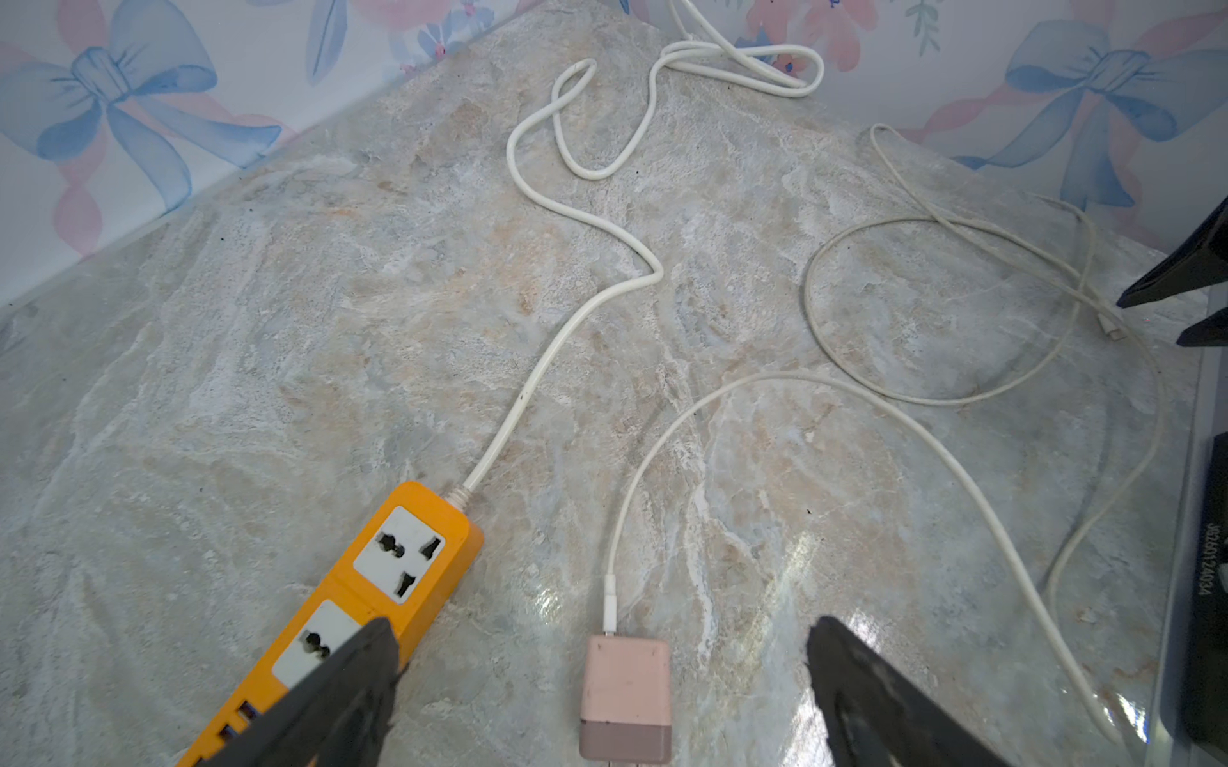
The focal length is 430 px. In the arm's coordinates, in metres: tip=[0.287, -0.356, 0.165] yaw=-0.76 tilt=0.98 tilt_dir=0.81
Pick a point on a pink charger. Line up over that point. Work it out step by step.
Pink charger: pixel (625, 690)
Spot straight below the gripper: (604, 642)
Gap right in the image: about 0.009 m
Gap up in the image: about -0.019 m
Image right, in the arm's axes = (cos(yaw), sin(yaw)) = (cos(-0.76), sin(-0.76)) = (0.725, -0.689)
Image up, in the arm's axes = (-sin(yaw), cos(yaw)) = (0.689, 0.725)
Move = gap right * image right + gap up * image up = 0.009 * (0.725, -0.689) + (-0.019) * (0.689, 0.725) = (-0.007, -0.020) m
Goal = tip + move = (0.287, -0.356) + (-0.007, -0.020) = (0.280, -0.376) m
Distance to move = sqrt((-0.007)^2 + (-0.020)^2) = 0.021 m
Lined up to begin with (within 0.02 m)? 0.021 >= 0.02, so no
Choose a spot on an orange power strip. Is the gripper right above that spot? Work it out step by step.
Orange power strip: pixel (397, 577)
Spot straight below the gripper: (604, 642)
Gap right in the image: about -0.103 m
Gap up in the image: about 0.026 m
Image right, in the arm's axes = (cos(yaw), sin(yaw)) = (cos(-0.76), sin(-0.76)) = (0.725, -0.689)
Image up, in the arm's axes = (-sin(yaw), cos(yaw)) = (0.689, 0.725)
Move = gap right * image right + gap up * image up = -0.103 * (0.725, -0.689) + 0.026 * (0.689, 0.725) = (-0.057, 0.090) m
Goal = tip + move = (0.287, -0.356) + (-0.057, 0.090) = (0.230, -0.266) m
Distance to move = sqrt((-0.057)^2 + 0.090^2) = 0.107 m
Lined up (within 0.02 m)? 0.107 >= 0.02, so no
